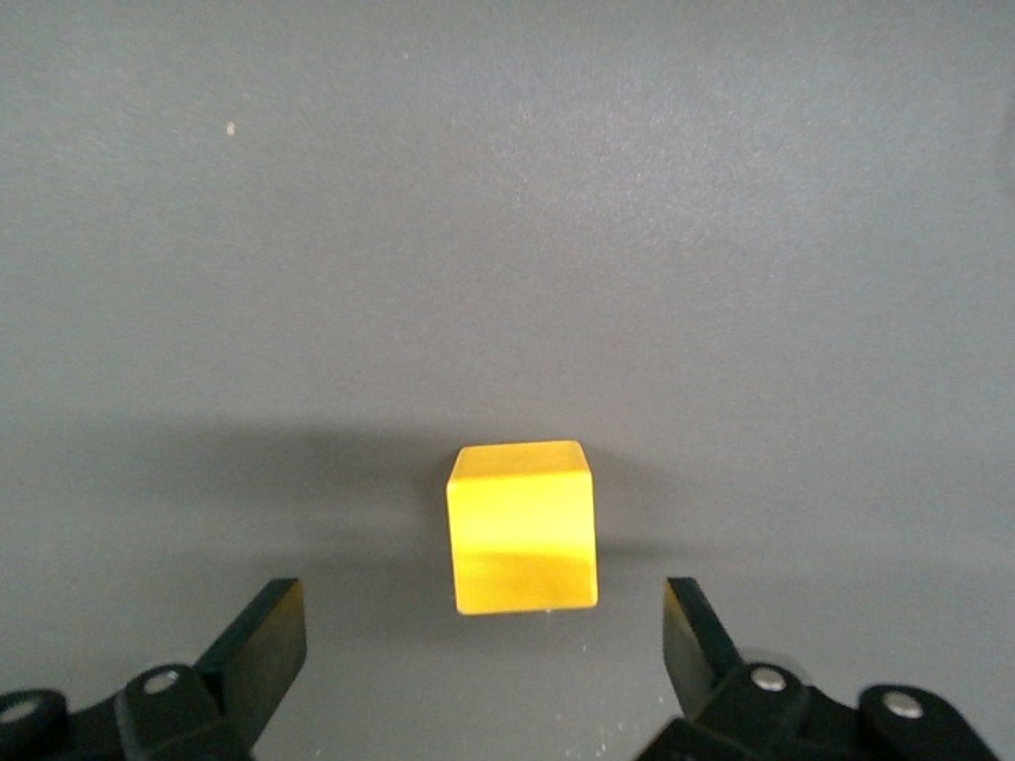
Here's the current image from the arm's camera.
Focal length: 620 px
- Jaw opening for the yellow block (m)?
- My estimate is 0.047 m.
